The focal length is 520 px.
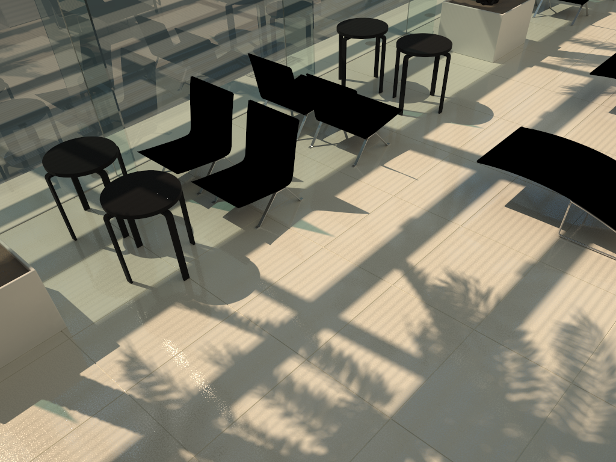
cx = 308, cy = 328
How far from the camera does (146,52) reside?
220 inches

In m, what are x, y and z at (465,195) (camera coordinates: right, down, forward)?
(1.67, -1.42, 5.57)

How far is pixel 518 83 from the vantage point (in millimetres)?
7363

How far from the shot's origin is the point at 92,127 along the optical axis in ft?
18.2

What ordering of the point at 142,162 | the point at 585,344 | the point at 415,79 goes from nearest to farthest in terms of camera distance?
the point at 585,344, the point at 142,162, the point at 415,79

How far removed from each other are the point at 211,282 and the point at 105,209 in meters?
1.07

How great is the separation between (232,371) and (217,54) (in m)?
4.24

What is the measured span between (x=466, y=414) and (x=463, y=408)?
0.17 feet

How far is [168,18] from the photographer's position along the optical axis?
559 centimetres

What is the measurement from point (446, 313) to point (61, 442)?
3.14 meters

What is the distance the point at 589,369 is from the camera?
398 cm

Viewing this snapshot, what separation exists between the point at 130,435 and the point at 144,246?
216 cm

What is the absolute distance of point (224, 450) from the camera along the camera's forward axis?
3617mm

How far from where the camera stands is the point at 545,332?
4.24m

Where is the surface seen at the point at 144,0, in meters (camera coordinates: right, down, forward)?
(-1.65, -3.32, 5.31)

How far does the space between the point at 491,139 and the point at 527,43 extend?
10.6 feet

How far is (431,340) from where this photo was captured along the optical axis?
4220mm

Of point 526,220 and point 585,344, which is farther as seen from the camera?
point 526,220

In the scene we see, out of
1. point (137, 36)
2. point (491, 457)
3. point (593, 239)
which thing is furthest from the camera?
point (137, 36)

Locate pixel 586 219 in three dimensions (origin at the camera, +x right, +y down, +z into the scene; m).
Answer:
(2.77, -1.08, 5.22)

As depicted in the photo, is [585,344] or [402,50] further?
[402,50]

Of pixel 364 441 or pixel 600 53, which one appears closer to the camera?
pixel 364 441

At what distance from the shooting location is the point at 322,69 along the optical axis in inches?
303
